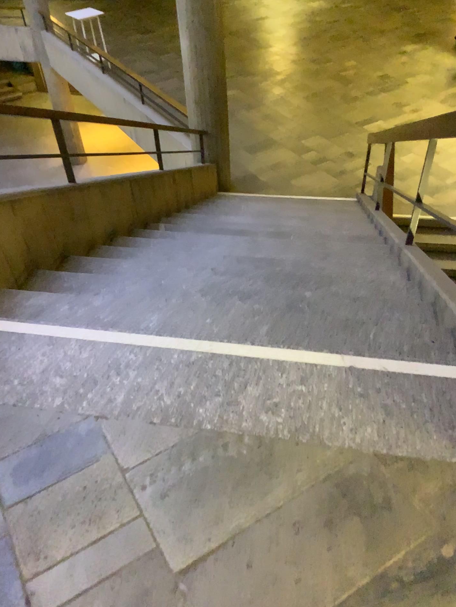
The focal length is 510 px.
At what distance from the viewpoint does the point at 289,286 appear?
2.49 m

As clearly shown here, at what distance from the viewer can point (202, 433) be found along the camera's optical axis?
4.83 ft

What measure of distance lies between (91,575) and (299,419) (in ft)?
2.21

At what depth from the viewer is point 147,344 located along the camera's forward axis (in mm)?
1730

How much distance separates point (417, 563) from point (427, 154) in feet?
7.75

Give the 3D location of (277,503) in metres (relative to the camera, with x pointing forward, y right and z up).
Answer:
(1.31, 0.13, -0.51)

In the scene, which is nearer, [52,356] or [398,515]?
[398,515]

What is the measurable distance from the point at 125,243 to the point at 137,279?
93 centimetres

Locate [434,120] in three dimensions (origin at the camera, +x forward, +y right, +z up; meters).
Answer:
(2.87, 1.17, 1.04)

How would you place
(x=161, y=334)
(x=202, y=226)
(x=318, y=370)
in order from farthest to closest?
(x=202, y=226) → (x=161, y=334) → (x=318, y=370)

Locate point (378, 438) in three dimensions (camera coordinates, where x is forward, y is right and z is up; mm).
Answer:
(1434, 423, -379)

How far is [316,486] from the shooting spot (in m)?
1.34

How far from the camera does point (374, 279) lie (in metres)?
2.76

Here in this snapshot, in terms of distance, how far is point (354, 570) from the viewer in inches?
46.8

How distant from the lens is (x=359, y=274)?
2816mm

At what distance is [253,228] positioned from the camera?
161 inches

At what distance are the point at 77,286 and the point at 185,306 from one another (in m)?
0.58

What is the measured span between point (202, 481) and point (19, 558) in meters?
0.48

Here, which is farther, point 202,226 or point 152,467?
point 202,226

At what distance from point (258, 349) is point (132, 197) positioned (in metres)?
2.57

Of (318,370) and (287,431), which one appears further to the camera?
(318,370)

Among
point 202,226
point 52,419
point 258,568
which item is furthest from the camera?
point 202,226

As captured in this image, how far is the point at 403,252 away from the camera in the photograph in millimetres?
3109
